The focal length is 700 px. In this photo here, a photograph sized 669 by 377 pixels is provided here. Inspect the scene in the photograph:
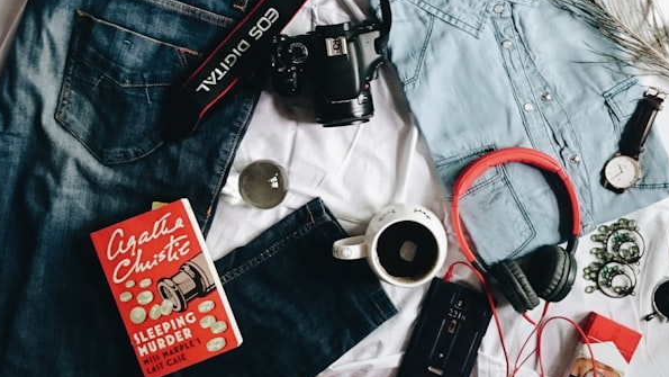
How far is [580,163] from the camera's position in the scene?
1.10m

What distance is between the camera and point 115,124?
1097 millimetres

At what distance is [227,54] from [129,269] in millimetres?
359

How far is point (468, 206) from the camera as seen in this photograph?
1114mm

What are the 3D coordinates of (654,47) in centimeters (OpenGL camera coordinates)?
(51, 23, -108)

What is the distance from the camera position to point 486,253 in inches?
43.6

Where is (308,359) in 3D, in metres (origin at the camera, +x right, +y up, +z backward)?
(-0.04, -0.27, -1.12)

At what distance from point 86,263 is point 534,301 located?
70 cm

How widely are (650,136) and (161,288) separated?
2.65 ft

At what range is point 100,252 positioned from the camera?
1082 millimetres

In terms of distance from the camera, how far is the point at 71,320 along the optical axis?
1111 millimetres

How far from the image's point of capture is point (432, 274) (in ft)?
3.44

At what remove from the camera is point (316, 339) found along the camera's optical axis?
1.12m

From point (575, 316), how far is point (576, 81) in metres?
0.38

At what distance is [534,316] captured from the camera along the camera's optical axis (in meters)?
1.12

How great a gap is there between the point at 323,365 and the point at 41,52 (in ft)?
2.15

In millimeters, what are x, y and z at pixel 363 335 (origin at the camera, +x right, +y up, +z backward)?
(47, -234, -1113)

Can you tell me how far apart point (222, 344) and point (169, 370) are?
9 cm
